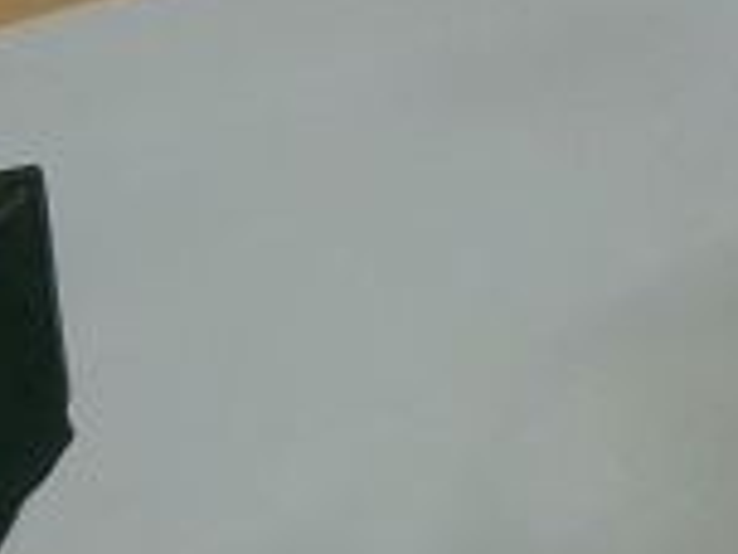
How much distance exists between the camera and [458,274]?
324 millimetres

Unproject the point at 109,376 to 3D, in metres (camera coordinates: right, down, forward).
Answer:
(-0.070, 0.026, 0.300)

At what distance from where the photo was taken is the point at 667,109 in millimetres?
384

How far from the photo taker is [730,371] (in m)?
0.293

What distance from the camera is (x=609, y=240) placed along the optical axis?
333 mm

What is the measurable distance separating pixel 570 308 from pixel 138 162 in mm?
157

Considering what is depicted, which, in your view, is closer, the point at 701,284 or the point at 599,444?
the point at 599,444

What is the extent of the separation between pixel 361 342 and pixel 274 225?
2.28 inches

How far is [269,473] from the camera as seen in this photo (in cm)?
27.5

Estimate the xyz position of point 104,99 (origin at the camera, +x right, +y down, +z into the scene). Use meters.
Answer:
(-0.097, -0.066, 0.395)

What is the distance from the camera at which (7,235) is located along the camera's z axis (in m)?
0.080

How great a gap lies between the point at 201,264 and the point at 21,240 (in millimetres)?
251

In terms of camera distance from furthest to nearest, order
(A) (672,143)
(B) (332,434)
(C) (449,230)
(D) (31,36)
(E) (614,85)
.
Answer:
(D) (31,36) > (E) (614,85) > (A) (672,143) > (C) (449,230) > (B) (332,434)

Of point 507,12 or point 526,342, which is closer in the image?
point 526,342

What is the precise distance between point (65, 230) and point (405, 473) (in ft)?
0.467

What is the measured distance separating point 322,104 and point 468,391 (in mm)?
144

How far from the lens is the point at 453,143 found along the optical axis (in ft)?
1.217

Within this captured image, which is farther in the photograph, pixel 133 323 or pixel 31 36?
pixel 31 36

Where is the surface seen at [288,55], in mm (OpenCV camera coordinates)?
(-31, -87, 415)

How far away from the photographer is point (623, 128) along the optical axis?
1.229 ft

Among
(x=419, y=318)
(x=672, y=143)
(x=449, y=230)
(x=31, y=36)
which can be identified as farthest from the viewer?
(x=31, y=36)

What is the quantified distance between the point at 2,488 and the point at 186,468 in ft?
0.652

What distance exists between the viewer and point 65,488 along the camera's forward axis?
275 millimetres
